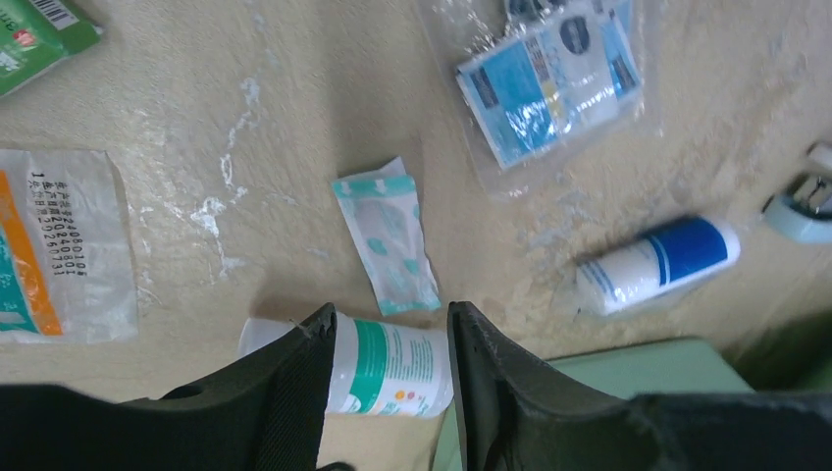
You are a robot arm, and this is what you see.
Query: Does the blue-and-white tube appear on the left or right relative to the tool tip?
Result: Right.
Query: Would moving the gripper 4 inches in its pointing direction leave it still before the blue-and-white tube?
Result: No.
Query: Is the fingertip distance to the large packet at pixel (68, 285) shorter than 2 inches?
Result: No.
